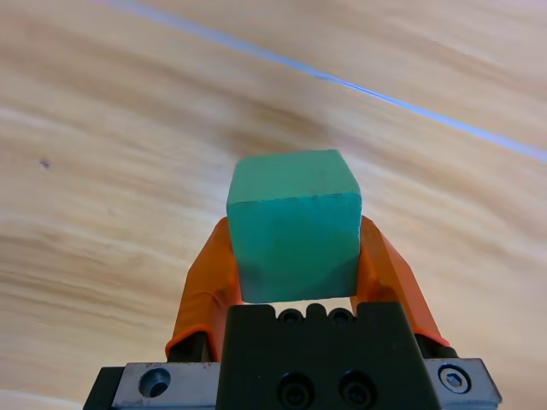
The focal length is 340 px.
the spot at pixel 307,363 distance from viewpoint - 7 cm.
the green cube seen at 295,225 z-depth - 10 cm.
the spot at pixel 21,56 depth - 16 cm.
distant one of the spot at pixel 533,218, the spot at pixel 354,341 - The spot at pixel 533,218.
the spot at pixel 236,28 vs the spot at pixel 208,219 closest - The spot at pixel 236,28.
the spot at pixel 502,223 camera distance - 20 cm.
